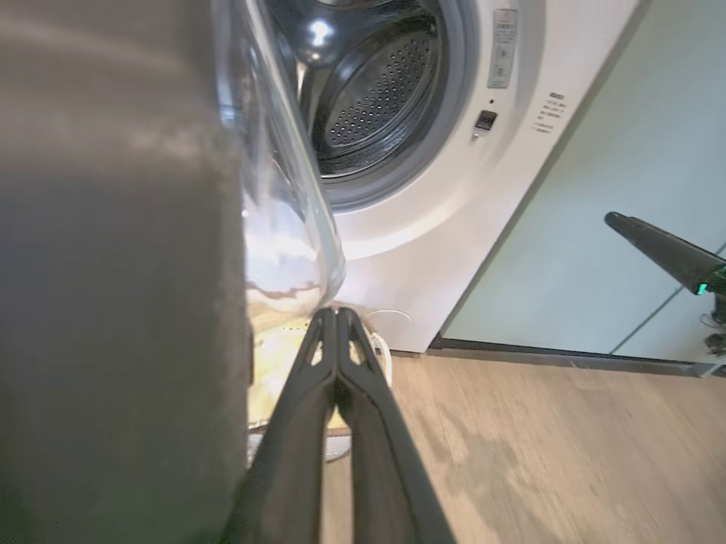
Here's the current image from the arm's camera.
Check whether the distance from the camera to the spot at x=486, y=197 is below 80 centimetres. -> Yes
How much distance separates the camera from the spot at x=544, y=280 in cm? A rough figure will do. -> 59 centimetres
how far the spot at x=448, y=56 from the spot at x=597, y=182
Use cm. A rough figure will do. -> 25 centimetres
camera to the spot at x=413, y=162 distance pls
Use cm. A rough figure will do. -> 47 centimetres
